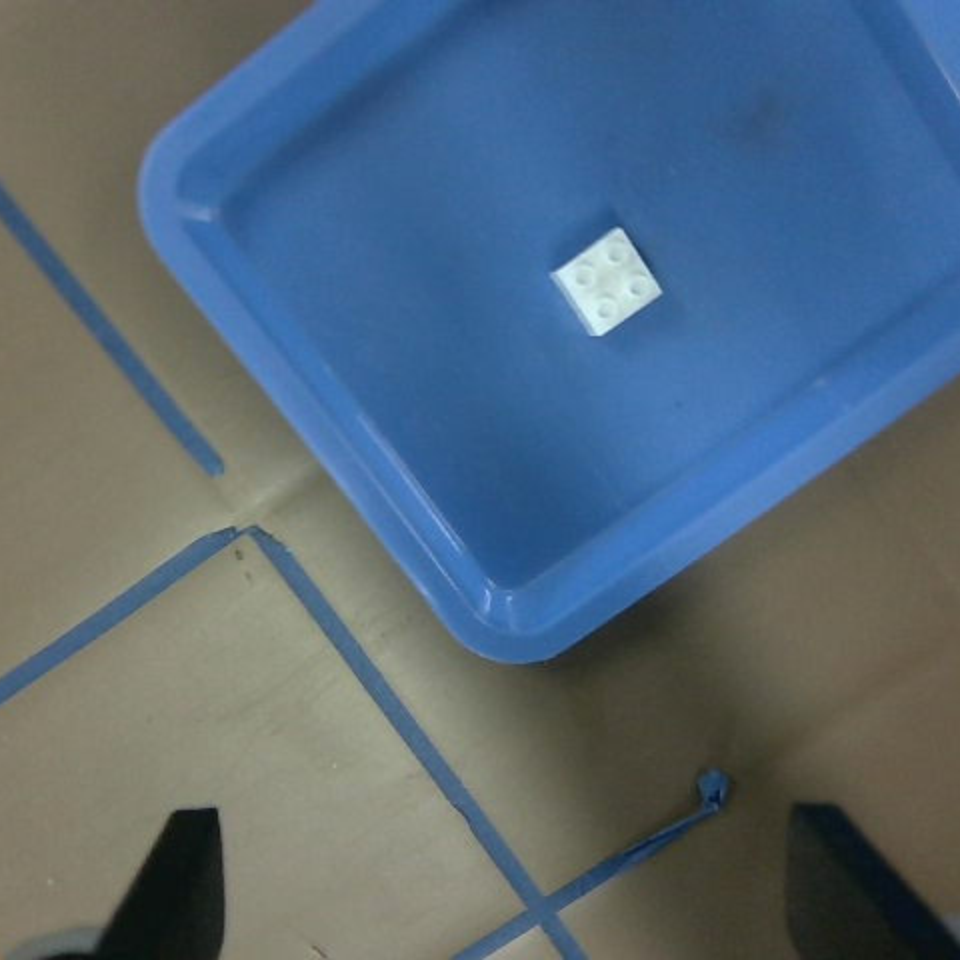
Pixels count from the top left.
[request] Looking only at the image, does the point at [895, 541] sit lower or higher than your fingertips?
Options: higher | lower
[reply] higher
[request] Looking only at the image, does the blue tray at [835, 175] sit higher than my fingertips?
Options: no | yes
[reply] yes
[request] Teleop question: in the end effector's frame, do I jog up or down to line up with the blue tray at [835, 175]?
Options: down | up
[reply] up
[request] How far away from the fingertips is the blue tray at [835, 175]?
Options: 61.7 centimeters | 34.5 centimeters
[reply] 34.5 centimeters
